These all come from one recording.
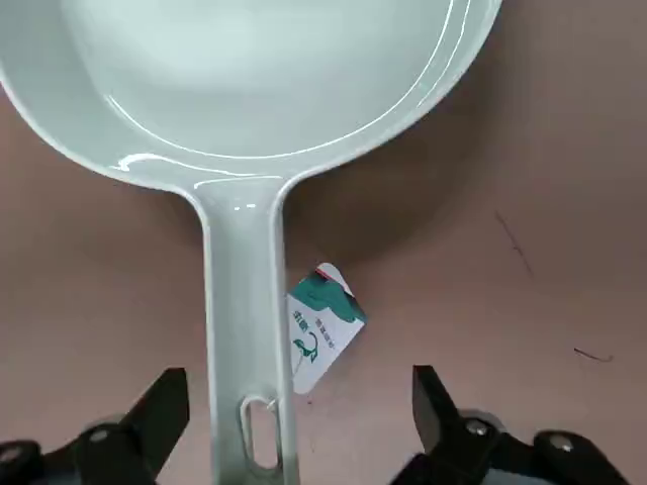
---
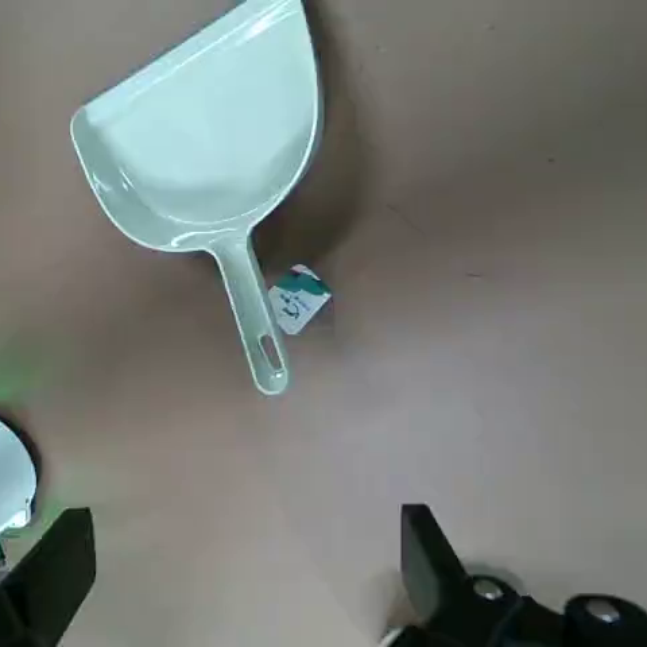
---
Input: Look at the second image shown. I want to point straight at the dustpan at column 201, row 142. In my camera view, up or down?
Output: In the wrist camera frame, the gripper points at the dustpan at column 201, row 142 by going up.
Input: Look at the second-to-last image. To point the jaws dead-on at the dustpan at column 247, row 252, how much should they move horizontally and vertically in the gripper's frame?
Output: Pointing the fingers straight at the dustpan at column 247, row 252 calls for a shift of 0.8 inches to the left and 2.0 inches up.
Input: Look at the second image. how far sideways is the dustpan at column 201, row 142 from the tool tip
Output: The left/right displacement of the dustpan at column 201, row 142 relative to the tool tip is 2.4 inches to the left.
